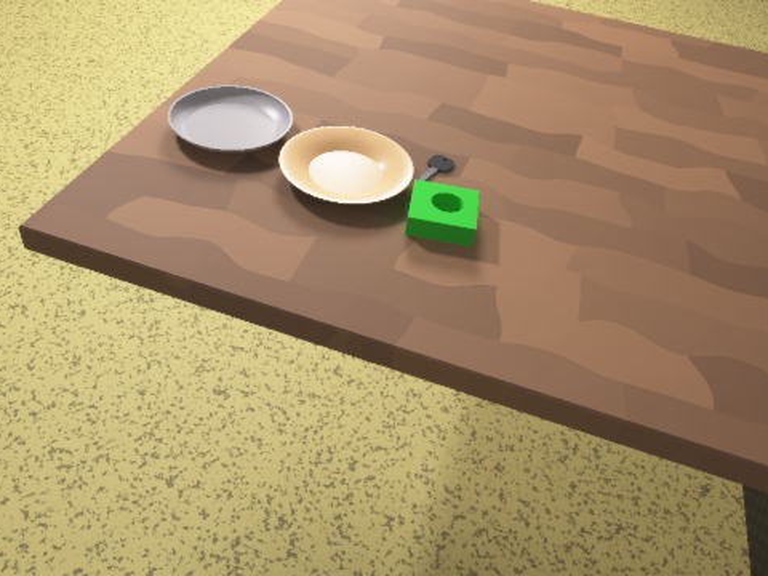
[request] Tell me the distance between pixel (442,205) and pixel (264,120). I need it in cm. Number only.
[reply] 23.8
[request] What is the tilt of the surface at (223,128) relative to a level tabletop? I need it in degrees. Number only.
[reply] 0
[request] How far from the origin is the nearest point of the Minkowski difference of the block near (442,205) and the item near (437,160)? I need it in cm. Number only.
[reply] 2.6
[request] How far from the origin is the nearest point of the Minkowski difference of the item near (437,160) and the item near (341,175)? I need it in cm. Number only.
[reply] 1.5
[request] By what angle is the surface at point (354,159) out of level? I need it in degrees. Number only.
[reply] 2
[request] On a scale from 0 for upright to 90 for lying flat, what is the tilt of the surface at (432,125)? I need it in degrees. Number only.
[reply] 90
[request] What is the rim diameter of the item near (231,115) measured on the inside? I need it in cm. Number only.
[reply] 13.2
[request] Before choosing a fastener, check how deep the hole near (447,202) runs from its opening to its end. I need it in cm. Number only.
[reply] 1.3
